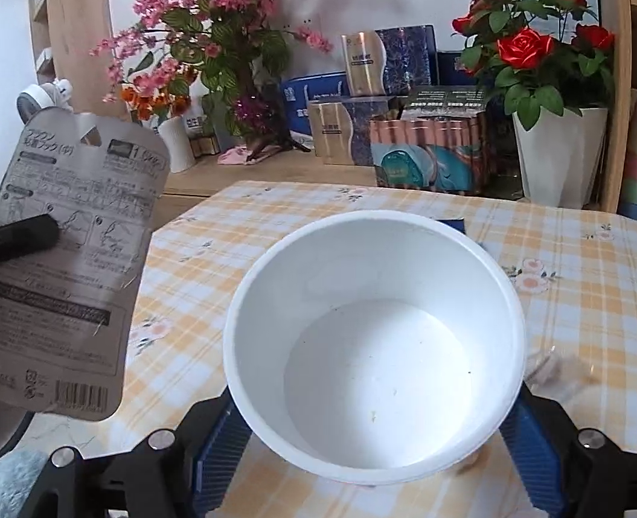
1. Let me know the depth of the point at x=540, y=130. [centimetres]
46.3 cm
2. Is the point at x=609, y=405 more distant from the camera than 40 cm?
no
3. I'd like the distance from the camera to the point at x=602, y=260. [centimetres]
36.0 cm
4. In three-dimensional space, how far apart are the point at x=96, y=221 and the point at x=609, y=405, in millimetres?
377 mm
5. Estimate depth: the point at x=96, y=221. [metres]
0.180 m
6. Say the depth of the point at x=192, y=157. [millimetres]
1279 mm
